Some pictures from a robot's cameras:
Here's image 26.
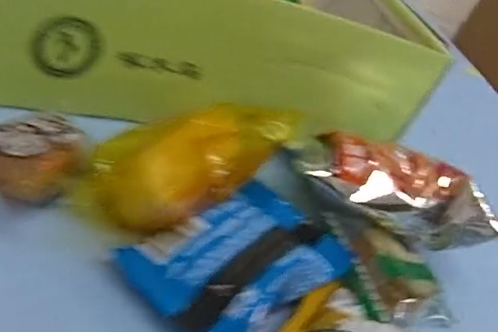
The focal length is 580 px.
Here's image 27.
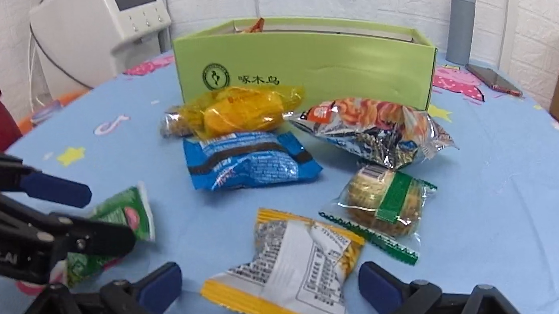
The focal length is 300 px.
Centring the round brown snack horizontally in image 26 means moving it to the right.
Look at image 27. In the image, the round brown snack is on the right.
